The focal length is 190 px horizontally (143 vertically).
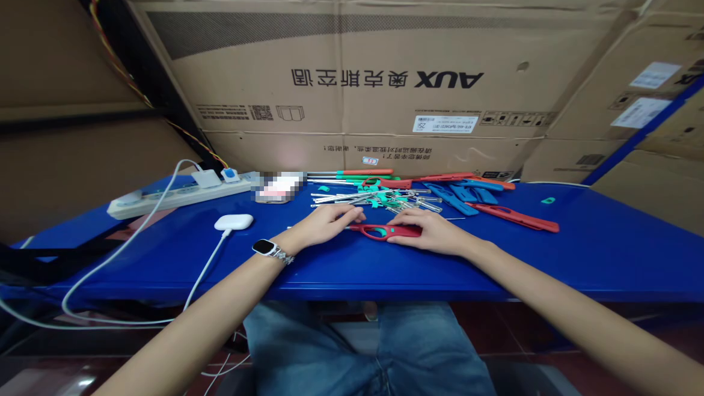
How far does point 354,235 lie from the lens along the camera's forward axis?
348 mm

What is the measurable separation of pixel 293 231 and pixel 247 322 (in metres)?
0.31

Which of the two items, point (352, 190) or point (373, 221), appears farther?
point (352, 190)

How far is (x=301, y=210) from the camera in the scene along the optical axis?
17.23 inches

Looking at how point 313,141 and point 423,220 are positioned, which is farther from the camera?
point 313,141

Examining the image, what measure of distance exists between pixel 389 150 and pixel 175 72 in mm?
494

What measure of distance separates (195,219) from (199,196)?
0.10 m

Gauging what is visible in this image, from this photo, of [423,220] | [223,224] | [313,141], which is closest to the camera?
[423,220]

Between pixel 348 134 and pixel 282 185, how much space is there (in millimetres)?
243

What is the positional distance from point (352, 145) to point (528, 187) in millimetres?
536

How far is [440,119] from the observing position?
1.409 ft

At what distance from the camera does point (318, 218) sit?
0.970ft

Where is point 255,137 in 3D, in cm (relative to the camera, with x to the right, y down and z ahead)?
(-24.3, -20.4, 49.7)

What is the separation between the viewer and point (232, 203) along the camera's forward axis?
53.5cm

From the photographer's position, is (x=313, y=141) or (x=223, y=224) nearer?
(x=223, y=224)

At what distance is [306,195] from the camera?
1.586ft

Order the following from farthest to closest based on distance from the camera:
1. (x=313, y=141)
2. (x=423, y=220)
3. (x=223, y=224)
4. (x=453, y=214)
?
(x=313, y=141), (x=453, y=214), (x=223, y=224), (x=423, y=220)

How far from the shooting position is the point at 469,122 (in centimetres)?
43.1

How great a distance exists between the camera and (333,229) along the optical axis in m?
0.30

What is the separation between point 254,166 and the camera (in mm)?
572

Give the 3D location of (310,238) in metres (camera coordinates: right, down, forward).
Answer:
(-0.059, 0.077, 0.283)

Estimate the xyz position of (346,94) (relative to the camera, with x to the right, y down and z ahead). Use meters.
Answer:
(-0.011, -0.293, 0.408)

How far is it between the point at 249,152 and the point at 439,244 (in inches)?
21.45
